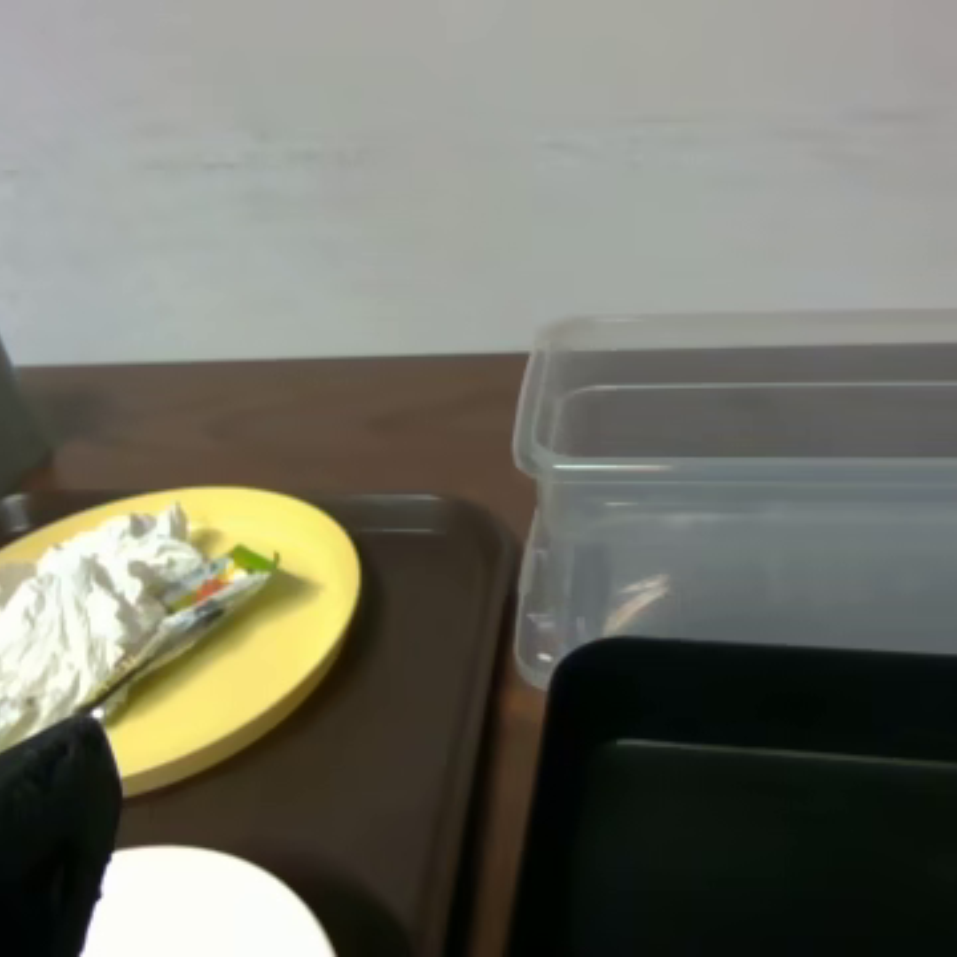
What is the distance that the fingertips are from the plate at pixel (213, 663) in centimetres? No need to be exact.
about 28 cm

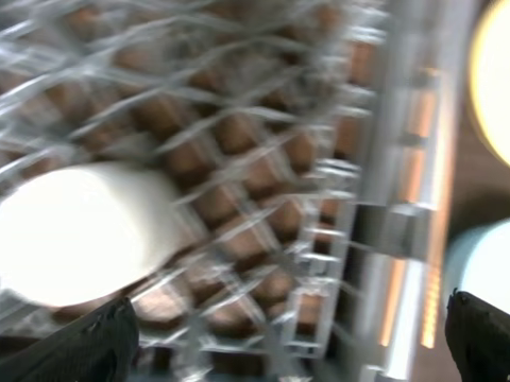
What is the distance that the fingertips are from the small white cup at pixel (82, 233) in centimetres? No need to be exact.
about 10 cm

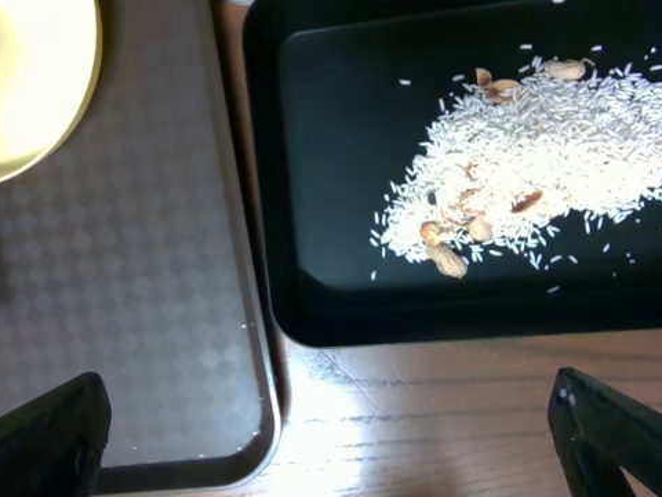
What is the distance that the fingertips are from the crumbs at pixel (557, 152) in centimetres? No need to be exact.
about 22 cm

